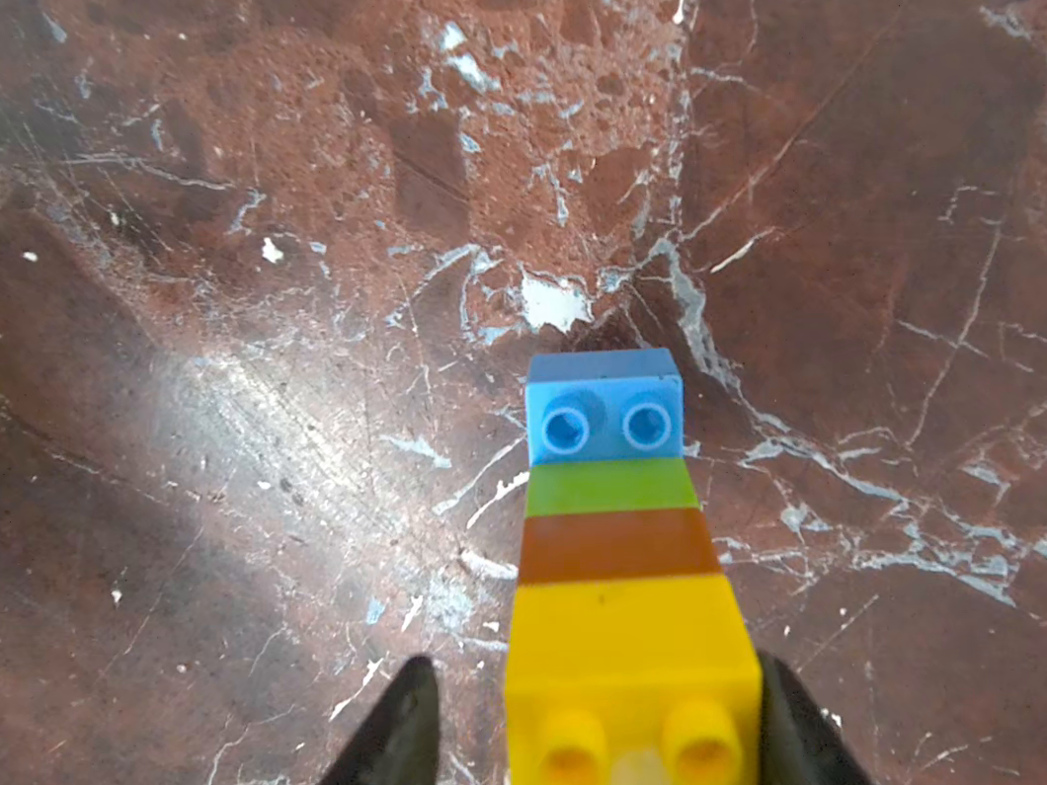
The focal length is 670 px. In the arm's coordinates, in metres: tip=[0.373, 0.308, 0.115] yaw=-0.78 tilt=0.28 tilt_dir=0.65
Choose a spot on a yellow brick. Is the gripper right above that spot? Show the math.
Yellow brick: pixel (634, 677)
Where the gripper would land: (595, 685)
Gap right in the image ≈ 0.004 m
Gap up in the image ≈ 0.011 m
Image right, in the arm's axes = (cos(yaw), sin(yaw)) = (cos(-0.78), sin(-0.78)) = (0.711, -0.703)
Image up, in the arm's axes = (-sin(yaw), cos(yaw)) = (0.703, 0.711)
Move = gap right * image right + gap up * image up = 0.004 * (0.711, -0.703) + 0.011 * (0.703, 0.711) = (0.011, 0.005) m
Target = tip + move = (0.373, 0.308) + (0.011, 0.005) = (0.384, 0.313) m
Length of the move = sqrt(0.011^2 + 0.005^2) = 0.012 m
Lined up (within 0.02 m)? 0.012 < 0.02, so yes
